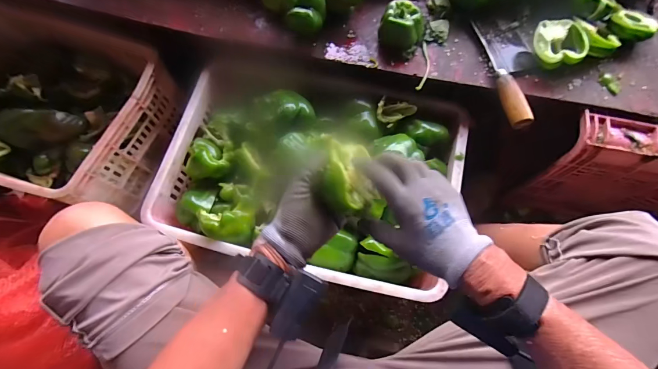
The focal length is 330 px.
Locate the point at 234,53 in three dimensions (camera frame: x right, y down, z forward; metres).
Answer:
(-0.222, -0.308, 0.764)

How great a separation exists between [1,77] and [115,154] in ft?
1.277

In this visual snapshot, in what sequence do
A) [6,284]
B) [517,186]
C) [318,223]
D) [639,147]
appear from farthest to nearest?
[517,186], [6,284], [639,147], [318,223]

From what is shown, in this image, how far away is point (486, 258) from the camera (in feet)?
1.006

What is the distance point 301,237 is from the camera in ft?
1.210

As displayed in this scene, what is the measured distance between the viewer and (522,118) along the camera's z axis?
49.1 centimetres

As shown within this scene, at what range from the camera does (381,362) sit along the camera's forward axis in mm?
400

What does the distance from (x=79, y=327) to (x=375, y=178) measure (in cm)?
35.2

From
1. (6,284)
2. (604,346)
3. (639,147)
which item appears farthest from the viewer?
(6,284)

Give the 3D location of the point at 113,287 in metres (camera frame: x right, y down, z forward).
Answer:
(-0.236, 0.113, 0.356)

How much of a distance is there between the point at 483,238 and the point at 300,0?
18.34 inches

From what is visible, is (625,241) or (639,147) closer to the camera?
(625,241)

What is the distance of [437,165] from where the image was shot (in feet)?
1.911

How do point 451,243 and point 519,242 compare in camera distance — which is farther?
point 519,242

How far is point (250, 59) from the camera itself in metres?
0.786

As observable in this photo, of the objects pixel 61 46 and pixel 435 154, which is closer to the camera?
pixel 435 154

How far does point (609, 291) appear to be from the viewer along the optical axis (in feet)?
1.247

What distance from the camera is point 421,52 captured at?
1.900 ft

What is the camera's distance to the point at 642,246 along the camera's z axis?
38.1 centimetres

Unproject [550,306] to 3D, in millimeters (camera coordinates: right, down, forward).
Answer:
(194, 107, 285)

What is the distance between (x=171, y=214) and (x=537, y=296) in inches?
22.70

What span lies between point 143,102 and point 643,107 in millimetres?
891

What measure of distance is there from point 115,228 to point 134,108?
36.2 cm
